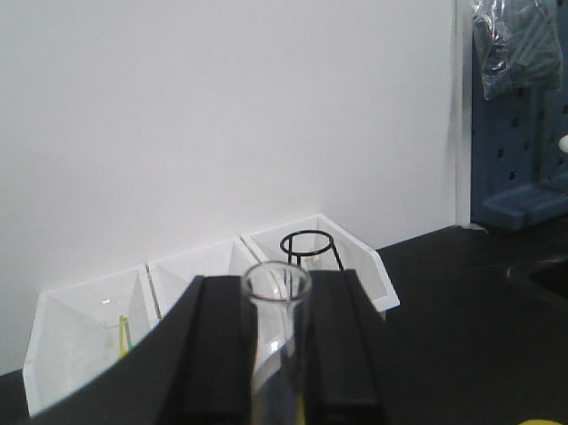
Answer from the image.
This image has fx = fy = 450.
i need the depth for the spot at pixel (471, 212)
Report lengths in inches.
Around 38.3 in

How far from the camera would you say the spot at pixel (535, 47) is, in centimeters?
Around 80.6 cm

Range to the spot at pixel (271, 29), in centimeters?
Around 69.9 cm

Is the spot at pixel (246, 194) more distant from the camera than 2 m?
No

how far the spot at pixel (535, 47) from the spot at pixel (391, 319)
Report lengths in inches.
Around 21.6 in

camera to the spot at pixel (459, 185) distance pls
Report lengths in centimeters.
Around 95.7 cm

